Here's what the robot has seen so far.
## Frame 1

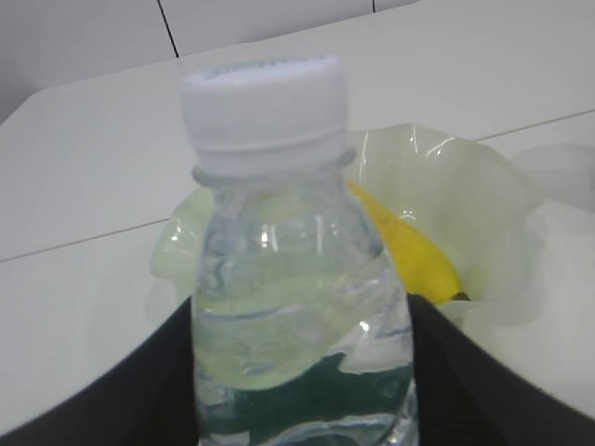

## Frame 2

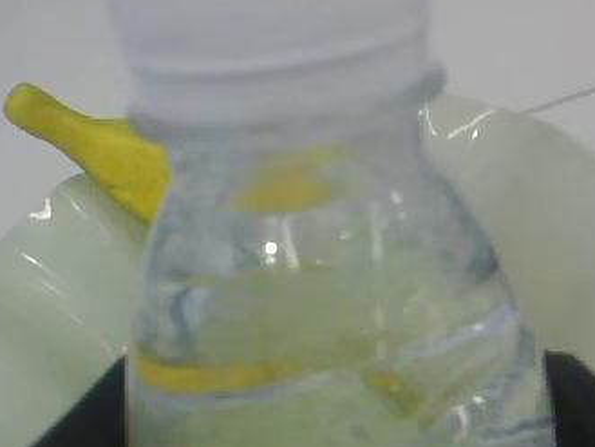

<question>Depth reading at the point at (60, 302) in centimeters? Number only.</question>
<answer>31.1</answer>
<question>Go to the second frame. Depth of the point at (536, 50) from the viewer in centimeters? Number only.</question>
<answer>45.0</answer>
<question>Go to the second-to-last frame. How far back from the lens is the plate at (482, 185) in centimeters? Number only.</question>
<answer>28.5</answer>
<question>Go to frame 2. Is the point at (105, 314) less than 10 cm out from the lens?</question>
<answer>No</answer>
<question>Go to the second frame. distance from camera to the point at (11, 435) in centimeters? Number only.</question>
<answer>27.1</answer>
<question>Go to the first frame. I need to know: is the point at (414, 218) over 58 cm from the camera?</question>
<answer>No</answer>
